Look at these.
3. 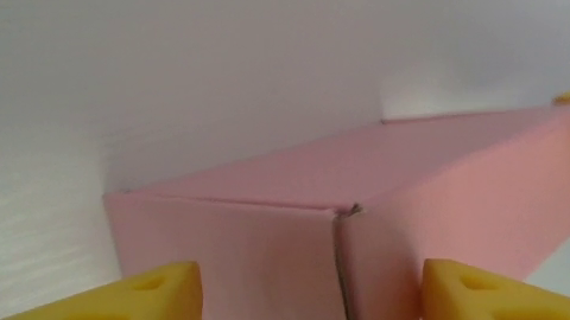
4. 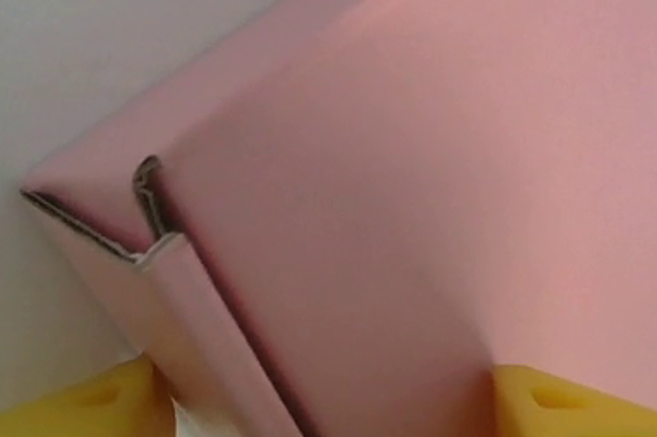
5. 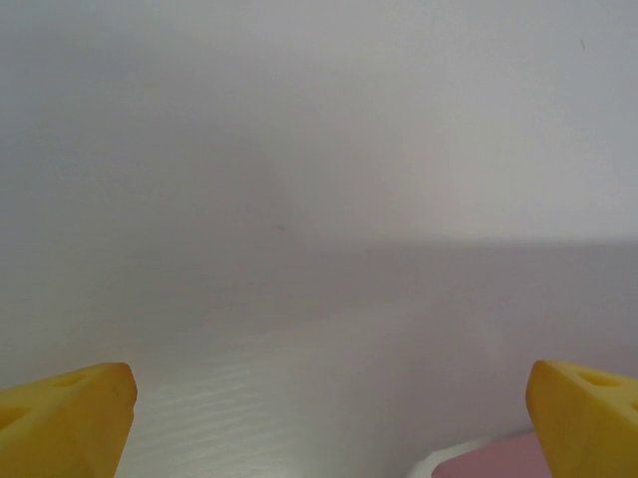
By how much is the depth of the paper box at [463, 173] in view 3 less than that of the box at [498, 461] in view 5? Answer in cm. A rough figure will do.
6 cm
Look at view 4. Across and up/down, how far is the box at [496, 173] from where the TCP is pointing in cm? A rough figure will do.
2 cm to the right / 3 cm up
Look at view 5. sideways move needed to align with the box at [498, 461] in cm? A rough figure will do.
7 cm to the right
